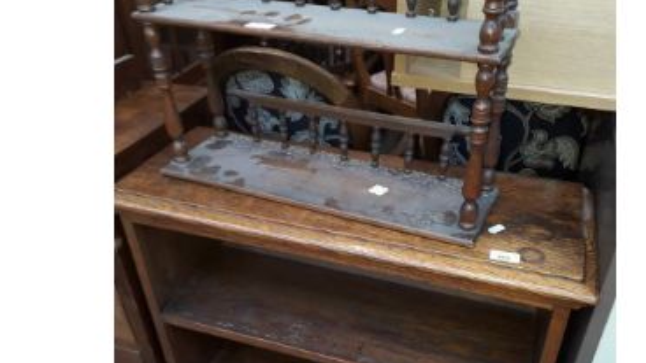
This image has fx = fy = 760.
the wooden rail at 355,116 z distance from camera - 62.0 inches
